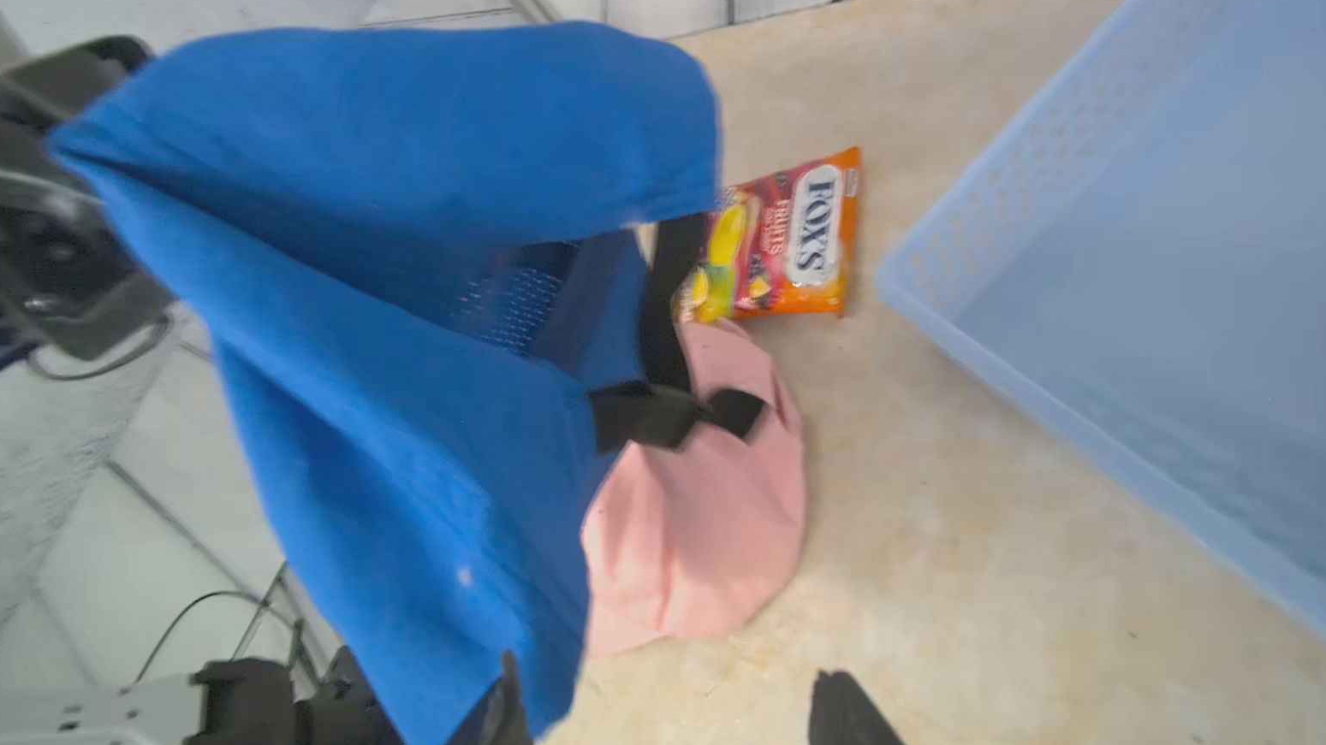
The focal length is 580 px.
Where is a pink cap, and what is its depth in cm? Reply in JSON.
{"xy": [692, 538], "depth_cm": 34.0}
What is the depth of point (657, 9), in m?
0.680
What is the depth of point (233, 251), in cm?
10.6
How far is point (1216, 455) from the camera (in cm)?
25.8
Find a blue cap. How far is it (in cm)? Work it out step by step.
Position in the image: (397, 256)
Endpoints: (248, 455), (717, 186)
Size in the image = √((717 − 248)² + (455 − 186)²) = 541 px
Physical size ≈ 12.1 cm
Distance from the camera = focal length × physical size / size in the image = 580 × 12.1 / 541 = 13.0 cm
